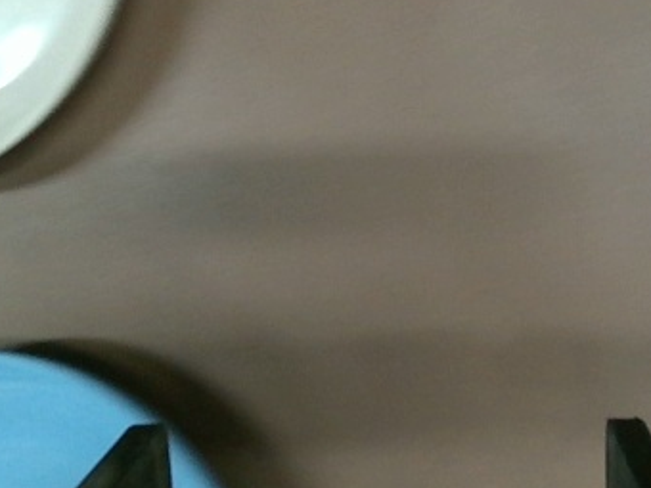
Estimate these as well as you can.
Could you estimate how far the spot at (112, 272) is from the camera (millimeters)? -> approximately 285 mm
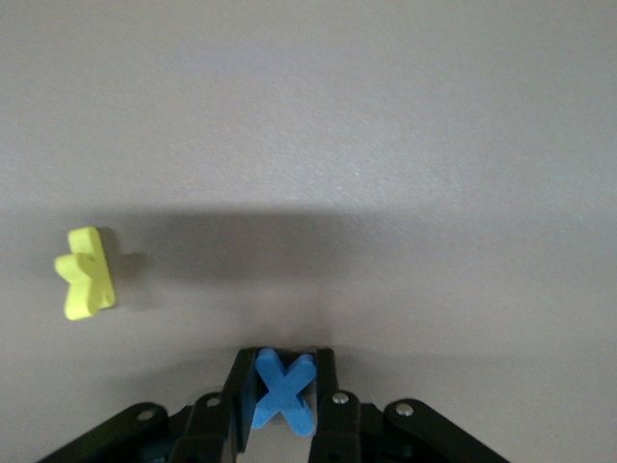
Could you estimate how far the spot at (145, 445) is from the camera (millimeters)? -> approximately 102 mm
